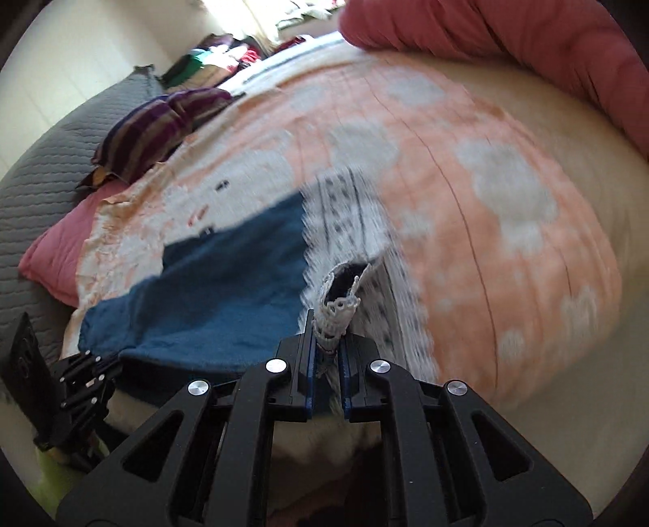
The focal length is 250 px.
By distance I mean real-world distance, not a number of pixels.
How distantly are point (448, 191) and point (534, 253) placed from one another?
0.316ft

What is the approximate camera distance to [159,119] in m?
0.626

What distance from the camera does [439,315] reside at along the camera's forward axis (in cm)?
15.2

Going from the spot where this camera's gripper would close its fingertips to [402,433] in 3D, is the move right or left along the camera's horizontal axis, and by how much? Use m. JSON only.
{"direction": "right", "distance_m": 0.018}

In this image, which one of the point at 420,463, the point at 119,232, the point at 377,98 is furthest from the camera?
the point at 119,232

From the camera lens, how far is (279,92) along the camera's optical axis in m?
0.584

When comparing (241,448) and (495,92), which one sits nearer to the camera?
(241,448)

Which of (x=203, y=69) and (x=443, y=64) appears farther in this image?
(x=203, y=69)

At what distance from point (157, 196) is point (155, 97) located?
0.519m

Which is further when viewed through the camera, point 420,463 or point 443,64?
point 443,64

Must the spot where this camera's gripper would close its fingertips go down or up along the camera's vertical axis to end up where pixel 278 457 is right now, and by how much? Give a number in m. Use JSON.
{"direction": "down", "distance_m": 0.128}

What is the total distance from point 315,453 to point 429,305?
142 millimetres

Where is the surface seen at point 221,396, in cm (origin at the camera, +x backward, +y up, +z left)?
(-6.9, -4.5, 3.4)

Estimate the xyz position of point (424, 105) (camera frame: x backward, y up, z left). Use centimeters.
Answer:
(-30.6, 23.4, -15.4)

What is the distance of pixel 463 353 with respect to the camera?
0.136 metres

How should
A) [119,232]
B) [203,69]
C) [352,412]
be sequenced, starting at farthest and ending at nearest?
[203,69] → [119,232] → [352,412]

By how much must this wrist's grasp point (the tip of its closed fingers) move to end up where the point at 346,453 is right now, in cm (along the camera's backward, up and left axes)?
(-1.3, -10.6, -1.5)

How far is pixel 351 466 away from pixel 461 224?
0.203m

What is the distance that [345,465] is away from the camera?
13.5cm

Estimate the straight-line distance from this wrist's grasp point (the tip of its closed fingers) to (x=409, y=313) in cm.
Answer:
6.1

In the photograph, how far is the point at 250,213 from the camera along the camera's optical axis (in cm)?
31.2

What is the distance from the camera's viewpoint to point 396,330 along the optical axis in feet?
0.480

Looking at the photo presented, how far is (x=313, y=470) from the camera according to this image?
0.457 ft

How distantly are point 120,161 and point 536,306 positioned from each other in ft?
3.316

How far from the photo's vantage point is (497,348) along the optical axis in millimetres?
126

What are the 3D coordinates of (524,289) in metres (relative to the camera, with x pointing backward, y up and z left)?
(-0.132, -0.021, -0.140)

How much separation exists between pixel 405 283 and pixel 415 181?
113mm
